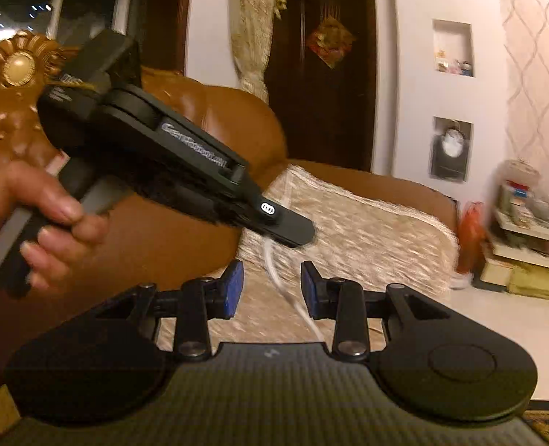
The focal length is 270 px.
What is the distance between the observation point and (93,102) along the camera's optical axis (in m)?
0.098

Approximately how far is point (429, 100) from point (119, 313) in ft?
5.902

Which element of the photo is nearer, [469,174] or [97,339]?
[97,339]

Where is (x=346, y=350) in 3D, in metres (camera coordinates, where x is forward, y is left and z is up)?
(0.060, -0.017, -0.031)

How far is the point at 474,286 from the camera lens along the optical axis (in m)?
1.249

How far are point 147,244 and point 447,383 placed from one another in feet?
1.995

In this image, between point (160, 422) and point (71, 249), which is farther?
point (71, 249)

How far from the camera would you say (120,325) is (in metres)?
0.061

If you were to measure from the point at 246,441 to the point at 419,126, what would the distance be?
1772mm

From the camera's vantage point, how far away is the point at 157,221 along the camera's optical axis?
0.579 m

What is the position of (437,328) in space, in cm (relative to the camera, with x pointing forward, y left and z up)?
(6.1, -4.5, -2.9)

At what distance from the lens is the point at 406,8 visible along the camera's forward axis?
1.214 metres

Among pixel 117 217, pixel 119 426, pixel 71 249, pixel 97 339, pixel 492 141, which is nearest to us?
pixel 119 426

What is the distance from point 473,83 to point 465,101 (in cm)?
14.7

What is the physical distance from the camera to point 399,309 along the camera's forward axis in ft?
0.250

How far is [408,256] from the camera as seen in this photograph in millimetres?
542

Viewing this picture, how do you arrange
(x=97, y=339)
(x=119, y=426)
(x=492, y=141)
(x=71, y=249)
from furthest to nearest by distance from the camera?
(x=492, y=141) > (x=71, y=249) > (x=97, y=339) > (x=119, y=426)

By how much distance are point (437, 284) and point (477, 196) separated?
50.53 inches

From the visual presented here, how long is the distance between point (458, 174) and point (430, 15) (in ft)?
3.552

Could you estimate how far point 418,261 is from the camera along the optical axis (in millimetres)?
536

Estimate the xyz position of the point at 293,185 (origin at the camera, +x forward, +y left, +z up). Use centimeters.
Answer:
(77.1, -5.4, 10.8)

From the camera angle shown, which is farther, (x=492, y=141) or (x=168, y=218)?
(x=492, y=141)

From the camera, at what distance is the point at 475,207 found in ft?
4.206
